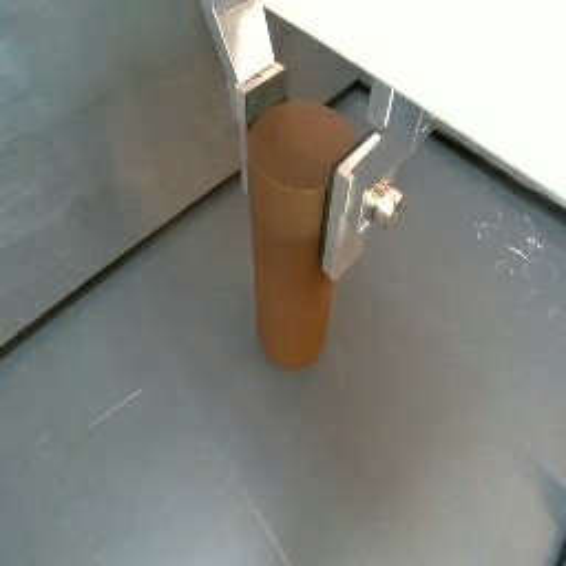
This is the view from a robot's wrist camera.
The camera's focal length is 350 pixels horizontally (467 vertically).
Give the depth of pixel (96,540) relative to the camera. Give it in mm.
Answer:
158
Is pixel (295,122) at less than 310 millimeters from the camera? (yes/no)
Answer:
yes
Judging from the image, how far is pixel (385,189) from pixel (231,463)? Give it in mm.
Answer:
123
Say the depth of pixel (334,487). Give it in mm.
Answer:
166
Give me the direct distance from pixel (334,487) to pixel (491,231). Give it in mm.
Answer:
177
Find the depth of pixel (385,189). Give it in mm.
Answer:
115
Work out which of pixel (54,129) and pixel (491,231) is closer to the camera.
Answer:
pixel (54,129)
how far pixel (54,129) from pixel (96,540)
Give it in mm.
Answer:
174
